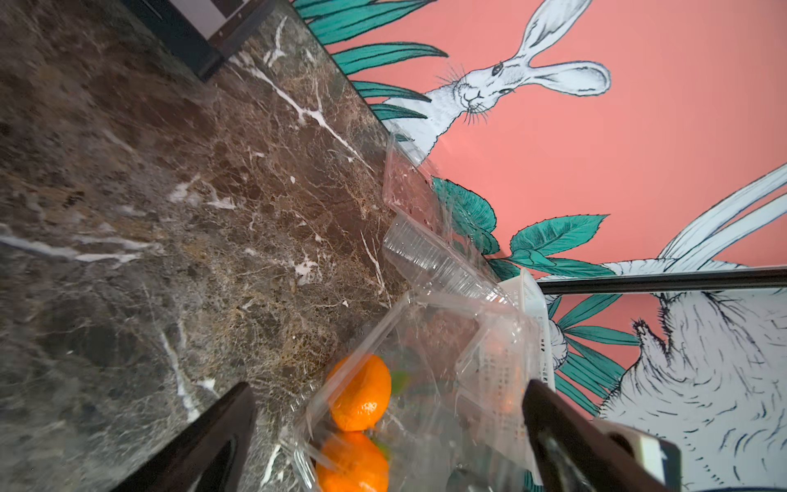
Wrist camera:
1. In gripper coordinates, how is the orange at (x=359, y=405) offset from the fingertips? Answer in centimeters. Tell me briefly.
2.3 cm left, 13.6 cm down and 8.7 cm forward.
